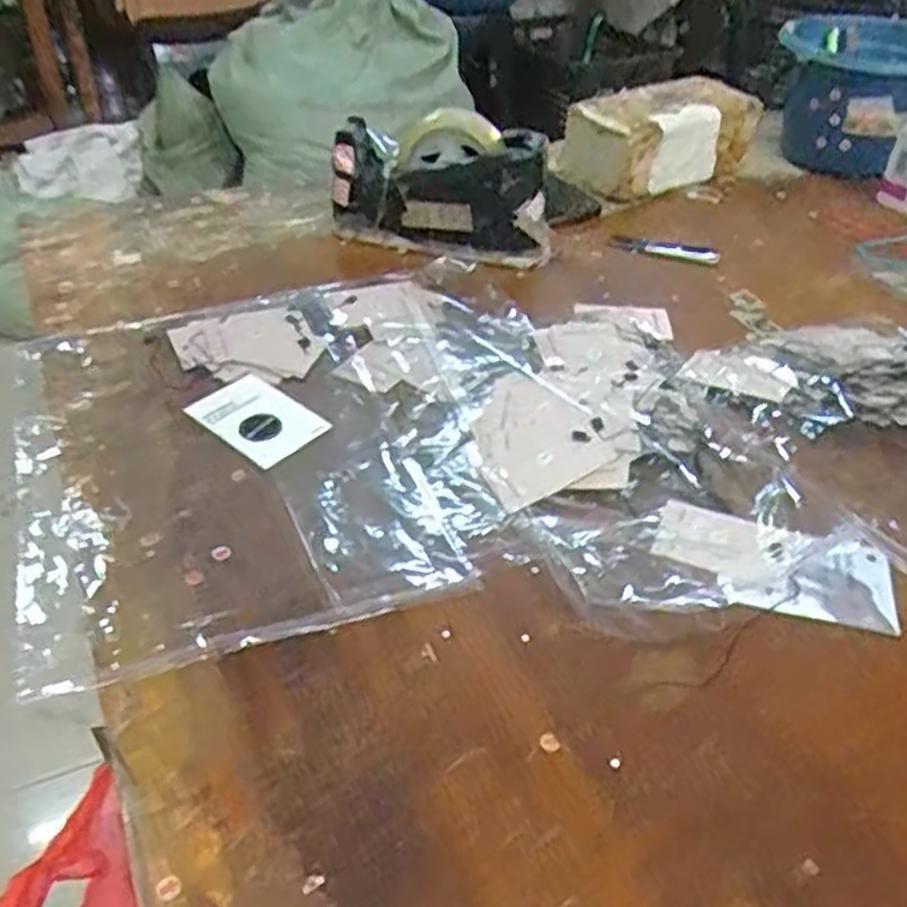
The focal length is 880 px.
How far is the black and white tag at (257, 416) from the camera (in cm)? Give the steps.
Edge pixels: (184, 408), (331, 427)
Physical size ≈ 10.7 cm
Size in pixels = √((331 - 184)² + (427 - 408)²) = 148 px
Distance from the camera = focal length × physical size / size in pixels = 880 × 10.7 / 148 = 63.6 cm
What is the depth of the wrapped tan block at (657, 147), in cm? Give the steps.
Edge pixels: (549, 164), (764, 110)
Physical size ≈ 24.0 cm
Size in pixels = √((764 - 549)² + (164 - 110)²) = 222 px
Distance from the camera = focal length × physical size / size in pixels = 880 × 24.0 / 222 = 95.1 cm
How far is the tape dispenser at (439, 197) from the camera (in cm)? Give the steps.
Edge pixels: (331, 164), (544, 196)
Physical size ≈ 20.2 cm
Size in pixels = √((544 - 331)² + (196 - 164)²) = 215 px
Distance from the camera = focal length × physical size / size in pixels = 880 × 20.2 / 215 = 82.7 cm
